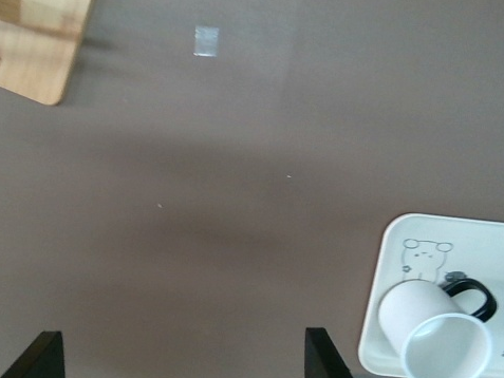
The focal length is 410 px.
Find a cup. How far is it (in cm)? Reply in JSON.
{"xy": [443, 343], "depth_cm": 48.8}
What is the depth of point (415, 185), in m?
0.467
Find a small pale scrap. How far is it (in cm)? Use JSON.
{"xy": [205, 34], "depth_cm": 42.9}
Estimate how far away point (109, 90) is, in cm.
44.3
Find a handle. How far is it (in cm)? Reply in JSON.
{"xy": [466, 284], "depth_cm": 47.3}
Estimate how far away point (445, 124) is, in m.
0.450
